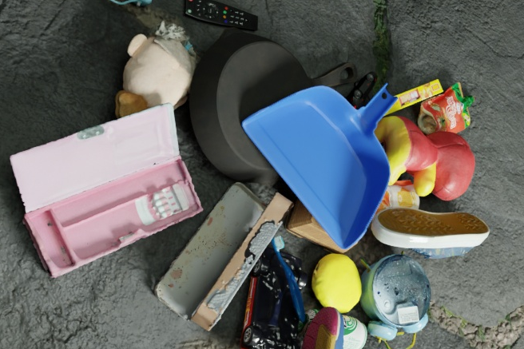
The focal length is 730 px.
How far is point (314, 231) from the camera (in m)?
1.12
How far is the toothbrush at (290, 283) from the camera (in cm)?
107.0
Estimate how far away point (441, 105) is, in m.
1.35
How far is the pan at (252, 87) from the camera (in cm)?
115.0
